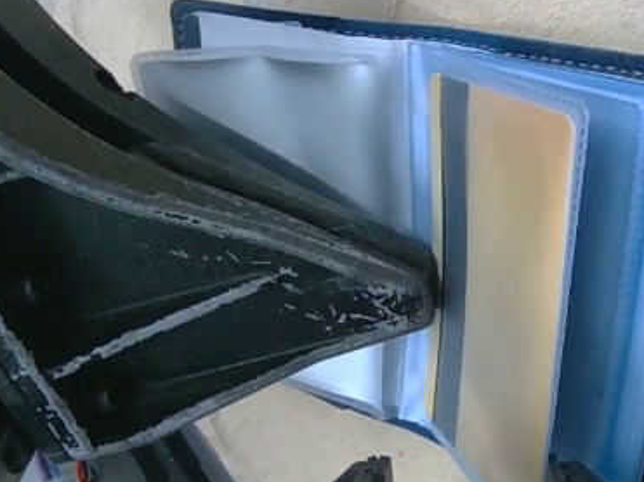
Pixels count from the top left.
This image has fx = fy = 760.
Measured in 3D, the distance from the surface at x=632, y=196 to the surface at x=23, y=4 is 12.6 cm.
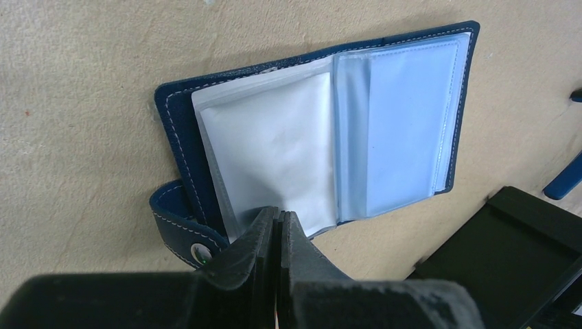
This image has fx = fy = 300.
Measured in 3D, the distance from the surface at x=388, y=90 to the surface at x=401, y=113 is 1.6 cm.
